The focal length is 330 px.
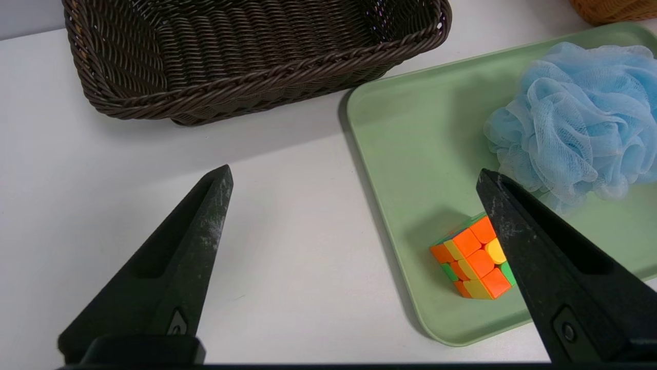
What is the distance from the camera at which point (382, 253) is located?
1.029 ft

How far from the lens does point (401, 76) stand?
1.172ft

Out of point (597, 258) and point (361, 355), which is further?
point (361, 355)

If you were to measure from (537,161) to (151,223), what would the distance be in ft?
1.157

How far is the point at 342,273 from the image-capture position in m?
0.307

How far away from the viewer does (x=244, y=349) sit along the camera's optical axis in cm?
28.5

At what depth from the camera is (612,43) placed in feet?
1.287

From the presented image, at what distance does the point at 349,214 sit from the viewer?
0.324 metres

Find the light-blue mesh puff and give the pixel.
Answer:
(575, 118)

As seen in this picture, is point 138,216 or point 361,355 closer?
point 361,355

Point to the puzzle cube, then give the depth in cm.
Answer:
[471,256], 25.8 cm

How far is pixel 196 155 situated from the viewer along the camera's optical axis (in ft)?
1.102

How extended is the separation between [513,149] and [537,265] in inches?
10.20

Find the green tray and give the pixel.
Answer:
(410, 133)

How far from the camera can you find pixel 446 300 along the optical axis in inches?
11.82

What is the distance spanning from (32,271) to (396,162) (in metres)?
0.356

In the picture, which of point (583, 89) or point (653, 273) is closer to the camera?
point (583, 89)

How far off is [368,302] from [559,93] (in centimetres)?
23.6

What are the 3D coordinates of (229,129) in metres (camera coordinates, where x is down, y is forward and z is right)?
(-0.061, 0.346, -0.103)

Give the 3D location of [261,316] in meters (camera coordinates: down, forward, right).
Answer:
(0.115, 0.293, -0.059)
